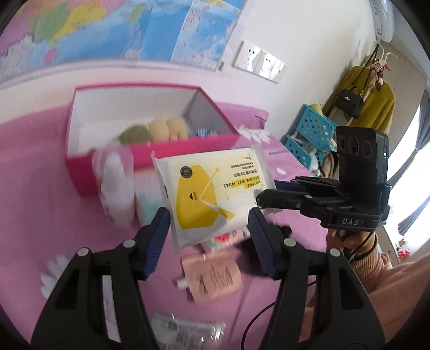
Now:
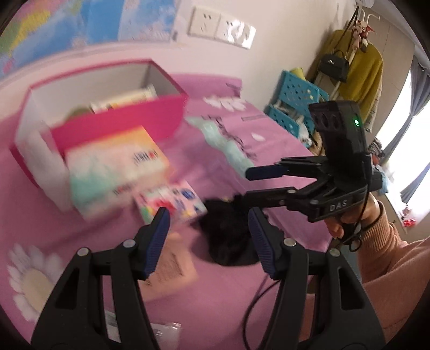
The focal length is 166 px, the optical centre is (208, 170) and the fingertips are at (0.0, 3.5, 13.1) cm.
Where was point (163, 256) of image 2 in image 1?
[219, 269]
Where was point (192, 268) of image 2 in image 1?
[239, 279]
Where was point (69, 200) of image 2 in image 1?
[132, 221]
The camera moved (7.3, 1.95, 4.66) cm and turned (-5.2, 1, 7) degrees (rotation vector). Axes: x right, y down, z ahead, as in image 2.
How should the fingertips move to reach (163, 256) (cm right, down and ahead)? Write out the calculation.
Match in image 1: (219, 269)
Lens distortion: too large to triangulate
Depth by eye ~ 15.5 cm
Right of the camera ~ -4.8 cm
Down from the camera ~ 9.2 cm
From the fingertips = (right, down, depth) - fingertips = (-4.8, 9.2, 15.5) - (0.0, 3.5, 13.1) = (-4.8, 5.7, 2.4) cm
Between the fingers? no
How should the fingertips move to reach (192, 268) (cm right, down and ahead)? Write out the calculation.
Match in image 1: (239, 279)
Lens distortion: too large to triangulate
Depth by eye ~ 15.3 cm
Right of the camera ~ -1.8 cm
Down from the camera ~ 10.4 cm
From the fingertips = (right, down, depth) - fingertips = (-1.8, 10.4, 15.3) - (0.0, 3.5, 13.1) = (-1.8, 6.9, 2.2) cm
Between the fingers? no
